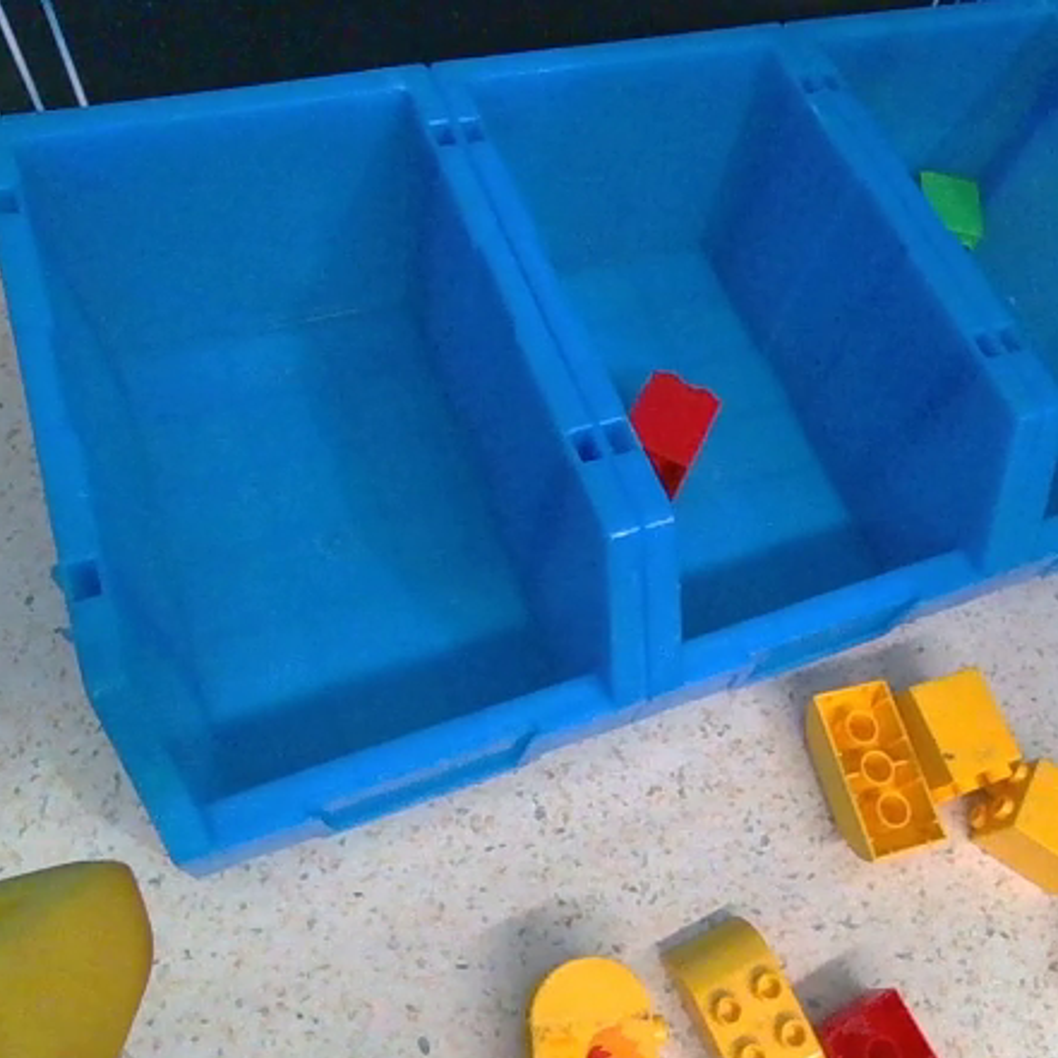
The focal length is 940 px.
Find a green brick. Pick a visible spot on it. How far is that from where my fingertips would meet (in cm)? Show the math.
Where the fingertips would meet: at (605, 917), depth ~ 9.3 cm
Green brick: at (953, 193), depth ~ 47.3 cm
Forward = object depth - fingertip depth = 47.3 - 9.3 = 38.0 cm
Right of the fingertips ~ 18.3 cm
Down from the fingertips ~ -22.9 cm
Straight-line distance = sqrt(forward**2 + right**2 + down**2) = sqrt(38.0**2 + 18.3**2 + (-22.9)**2) = 48.0 cm
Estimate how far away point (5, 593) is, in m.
0.35
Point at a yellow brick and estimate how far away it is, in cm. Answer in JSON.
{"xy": [1042, 821], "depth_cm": 34.0}
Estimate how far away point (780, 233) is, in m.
0.41
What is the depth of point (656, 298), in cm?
45.4
